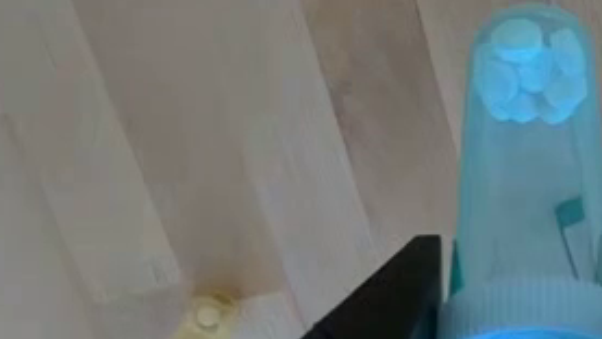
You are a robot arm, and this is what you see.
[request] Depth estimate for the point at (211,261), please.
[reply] Approx. 351mm
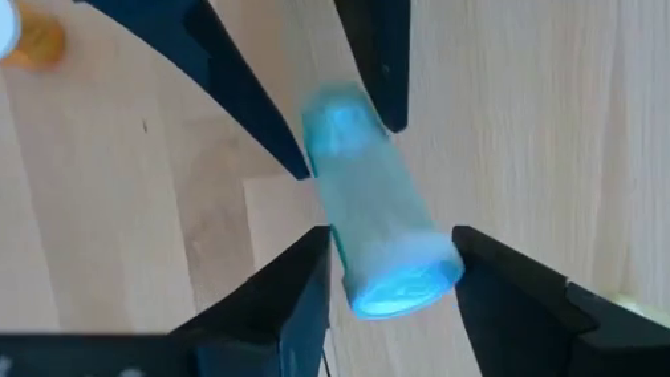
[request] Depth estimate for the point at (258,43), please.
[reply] Approx. 300mm
